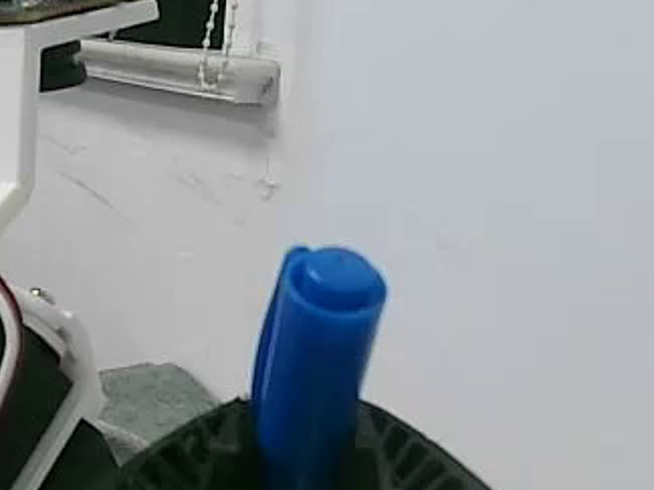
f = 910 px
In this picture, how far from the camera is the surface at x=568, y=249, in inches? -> 20.7
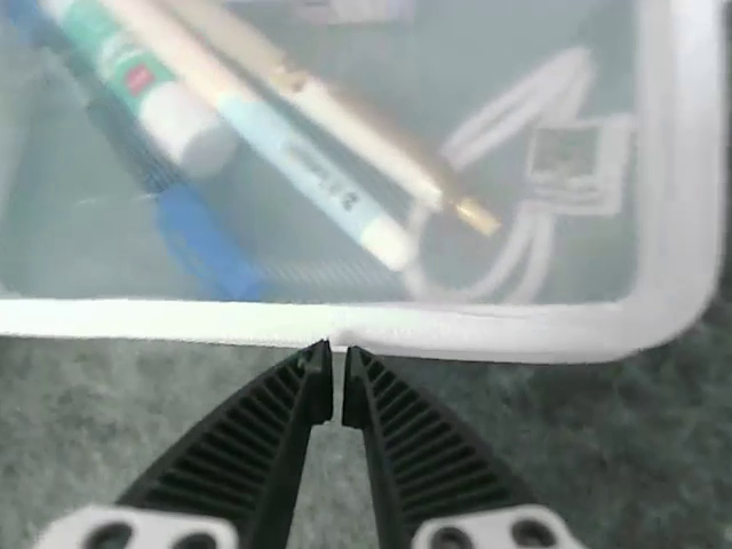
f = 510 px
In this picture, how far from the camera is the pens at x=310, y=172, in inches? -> 6.6
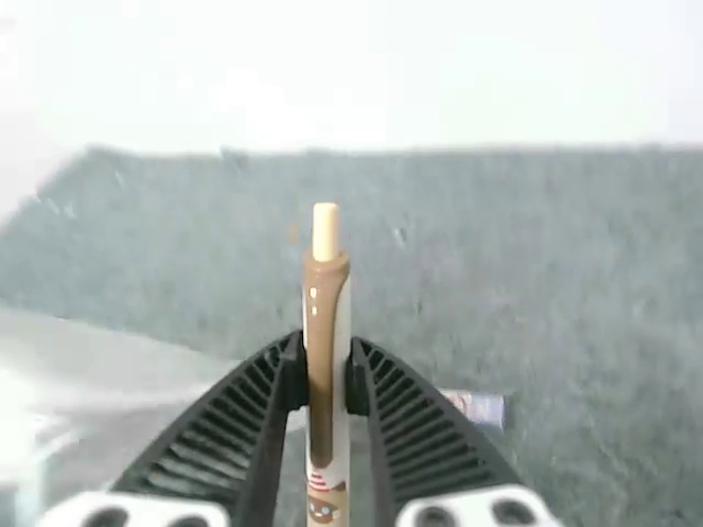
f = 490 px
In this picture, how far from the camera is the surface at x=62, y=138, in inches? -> 26.2
